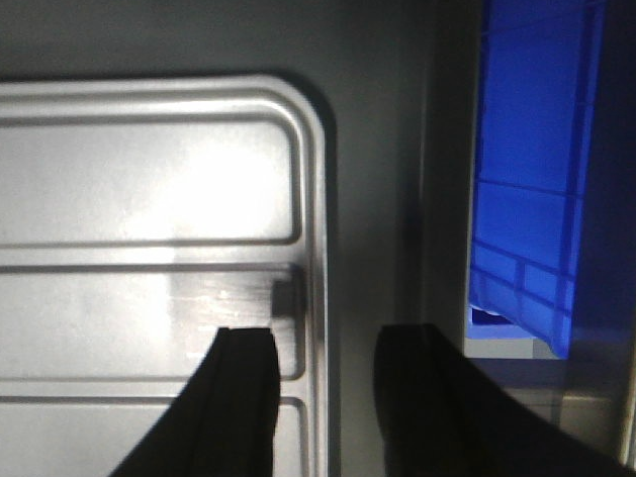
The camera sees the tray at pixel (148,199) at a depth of 144 mm.
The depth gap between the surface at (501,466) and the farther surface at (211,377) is 25 mm.
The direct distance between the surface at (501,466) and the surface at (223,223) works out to 99 mm.
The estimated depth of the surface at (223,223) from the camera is 145 mm.
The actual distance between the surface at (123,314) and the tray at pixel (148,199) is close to 37 mm.
